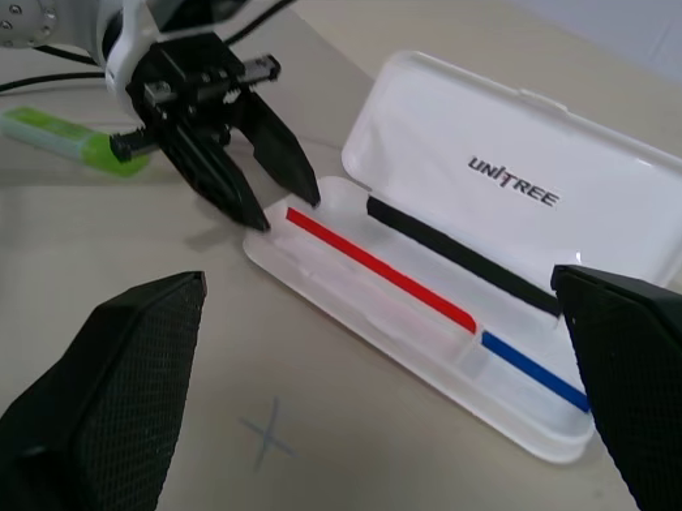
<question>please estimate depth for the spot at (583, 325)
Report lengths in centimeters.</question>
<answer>The camera is 9.2 centimeters from the spot at (583, 325).</answer>
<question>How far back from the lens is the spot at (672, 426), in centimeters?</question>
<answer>I'd say 6.7 centimeters.</answer>
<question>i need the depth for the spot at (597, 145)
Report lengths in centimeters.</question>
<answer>That's 26.2 centimeters.</answer>
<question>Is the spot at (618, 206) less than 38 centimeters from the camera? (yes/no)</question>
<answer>yes</answer>
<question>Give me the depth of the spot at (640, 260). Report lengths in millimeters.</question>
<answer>248 millimeters from the camera.</answer>
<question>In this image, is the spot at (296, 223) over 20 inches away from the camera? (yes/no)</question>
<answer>no</answer>
